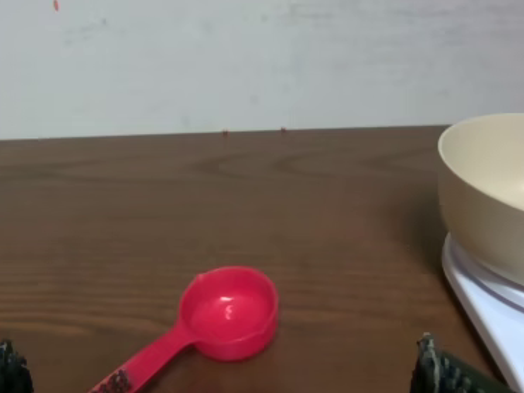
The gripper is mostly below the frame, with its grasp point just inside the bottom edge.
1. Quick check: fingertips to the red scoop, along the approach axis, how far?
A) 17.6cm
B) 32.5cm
A) 17.6cm
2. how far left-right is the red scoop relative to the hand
right 0.3cm
